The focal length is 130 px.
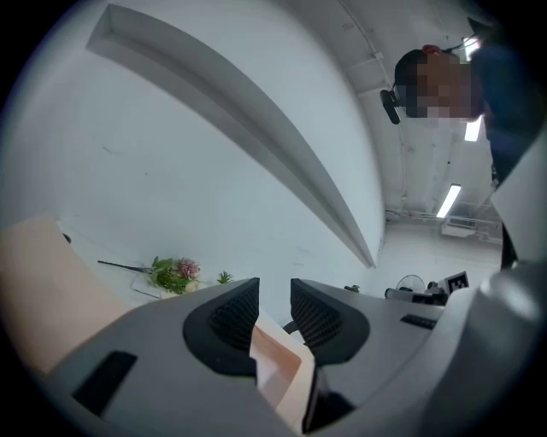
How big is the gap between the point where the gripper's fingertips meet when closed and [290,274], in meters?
0.748

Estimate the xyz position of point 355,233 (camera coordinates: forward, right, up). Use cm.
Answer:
(133.6, 91.6, -17.4)

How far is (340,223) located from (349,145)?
707 millimetres

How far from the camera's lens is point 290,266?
77.9 centimetres

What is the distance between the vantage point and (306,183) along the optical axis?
2.609 feet

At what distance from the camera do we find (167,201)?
353 millimetres

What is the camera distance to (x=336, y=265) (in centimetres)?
128.7

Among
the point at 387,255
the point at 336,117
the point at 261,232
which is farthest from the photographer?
the point at 387,255

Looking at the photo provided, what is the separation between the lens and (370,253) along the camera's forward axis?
6.233 feet

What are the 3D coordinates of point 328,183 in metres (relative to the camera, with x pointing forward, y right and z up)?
(0.737, 0.320, 0.214)

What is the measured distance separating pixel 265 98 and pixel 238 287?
58.0 centimetres

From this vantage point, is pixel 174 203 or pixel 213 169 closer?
pixel 174 203

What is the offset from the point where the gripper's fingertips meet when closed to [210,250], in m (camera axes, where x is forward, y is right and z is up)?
(0.354, -0.261, -0.072)

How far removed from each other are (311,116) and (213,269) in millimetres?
847

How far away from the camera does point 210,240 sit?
463 mm

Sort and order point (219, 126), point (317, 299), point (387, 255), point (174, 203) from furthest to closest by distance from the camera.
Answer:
point (387, 255)
point (219, 126)
point (174, 203)
point (317, 299)

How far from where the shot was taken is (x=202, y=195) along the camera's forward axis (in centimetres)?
43.1

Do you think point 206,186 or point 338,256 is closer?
point 206,186

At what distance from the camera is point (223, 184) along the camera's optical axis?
0.476 metres

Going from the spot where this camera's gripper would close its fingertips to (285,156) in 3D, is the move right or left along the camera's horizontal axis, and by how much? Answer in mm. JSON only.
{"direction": "right", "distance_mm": 42}

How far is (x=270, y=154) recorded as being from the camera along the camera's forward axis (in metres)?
0.604

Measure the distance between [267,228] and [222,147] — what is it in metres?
0.417

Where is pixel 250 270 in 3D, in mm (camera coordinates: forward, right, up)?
(592, -120, -251)

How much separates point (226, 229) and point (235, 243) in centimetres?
7.6

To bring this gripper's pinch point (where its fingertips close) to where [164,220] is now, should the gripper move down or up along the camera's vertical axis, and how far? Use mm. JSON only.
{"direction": "up", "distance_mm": 46}

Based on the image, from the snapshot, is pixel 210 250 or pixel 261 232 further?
pixel 261 232

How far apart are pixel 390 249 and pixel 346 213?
3.670m
